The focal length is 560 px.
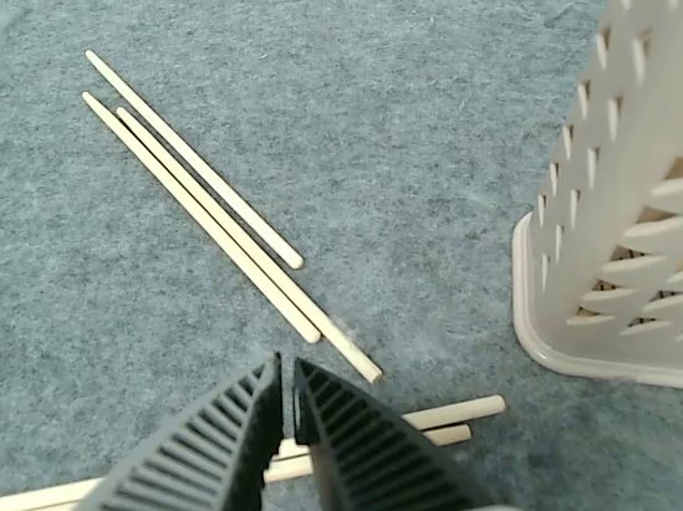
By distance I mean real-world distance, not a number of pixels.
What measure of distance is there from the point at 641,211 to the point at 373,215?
111 millimetres

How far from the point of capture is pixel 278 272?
20.9cm

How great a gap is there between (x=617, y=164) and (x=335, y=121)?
15.3 centimetres

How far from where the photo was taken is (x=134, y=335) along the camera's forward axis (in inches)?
7.85

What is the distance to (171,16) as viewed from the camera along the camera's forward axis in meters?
0.315

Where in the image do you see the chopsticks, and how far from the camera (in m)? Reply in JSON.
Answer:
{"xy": [207, 200], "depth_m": 0.231}

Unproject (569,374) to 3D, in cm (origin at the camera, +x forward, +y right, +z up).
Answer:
(18.4, 7.4, -3.9)

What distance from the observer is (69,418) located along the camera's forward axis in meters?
0.183

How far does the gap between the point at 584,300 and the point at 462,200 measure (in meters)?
0.077

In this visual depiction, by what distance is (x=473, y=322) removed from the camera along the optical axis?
19.7 centimetres

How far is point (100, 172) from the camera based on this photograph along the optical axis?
24.6 centimetres

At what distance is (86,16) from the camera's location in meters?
0.319

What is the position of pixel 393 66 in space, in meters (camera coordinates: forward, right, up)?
(0.279, 0.026, 0.093)

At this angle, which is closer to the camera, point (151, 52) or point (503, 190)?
point (503, 190)

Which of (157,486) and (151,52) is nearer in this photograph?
(157,486)

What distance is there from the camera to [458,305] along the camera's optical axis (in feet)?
0.659

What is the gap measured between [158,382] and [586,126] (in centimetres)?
15.1

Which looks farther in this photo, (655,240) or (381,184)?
(381,184)
